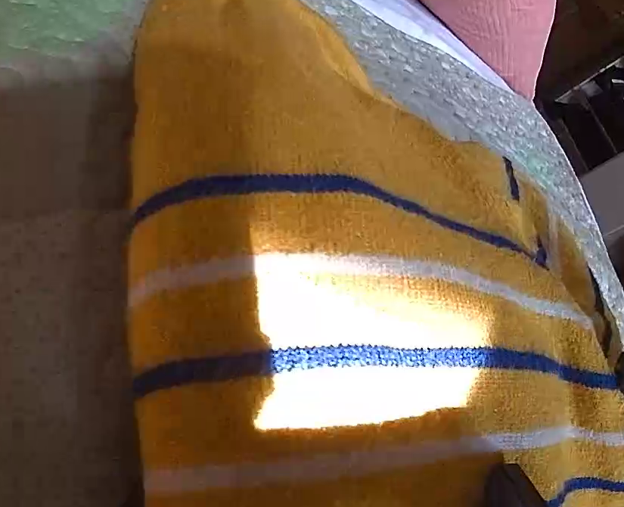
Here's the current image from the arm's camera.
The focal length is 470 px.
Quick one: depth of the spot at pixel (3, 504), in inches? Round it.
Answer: 3in.
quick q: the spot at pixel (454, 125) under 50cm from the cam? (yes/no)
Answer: Yes.
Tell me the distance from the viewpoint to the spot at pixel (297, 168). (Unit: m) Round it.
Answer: 0.11m.
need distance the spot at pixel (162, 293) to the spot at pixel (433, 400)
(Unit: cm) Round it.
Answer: 7cm.
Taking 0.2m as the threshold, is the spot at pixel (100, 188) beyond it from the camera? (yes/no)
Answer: No.
